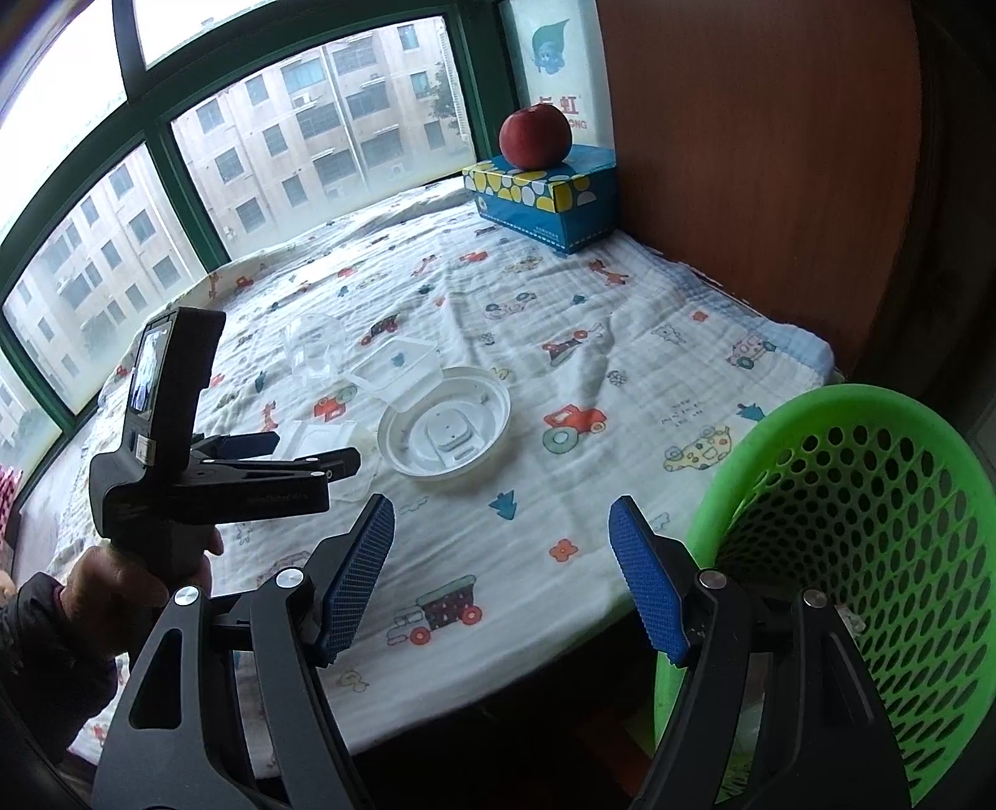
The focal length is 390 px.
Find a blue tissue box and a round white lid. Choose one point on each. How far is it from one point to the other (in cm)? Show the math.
Blue tissue box: pixel (565, 206), depth ≈ 36.1 cm
Round white lid: pixel (451, 428), depth ≈ 26.3 cm
Difference across the image ≈ 24.5 cm
Depth difference = 36.1 - 26.3 = 9.8 cm
Total distance = √(difference across the image² + depth difference²) = √(24.5² + 9.8²) = 26.4 cm
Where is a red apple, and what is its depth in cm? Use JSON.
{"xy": [534, 139], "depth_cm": 36.2}
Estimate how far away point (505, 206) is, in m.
0.453
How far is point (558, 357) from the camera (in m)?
0.293
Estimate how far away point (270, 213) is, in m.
0.583
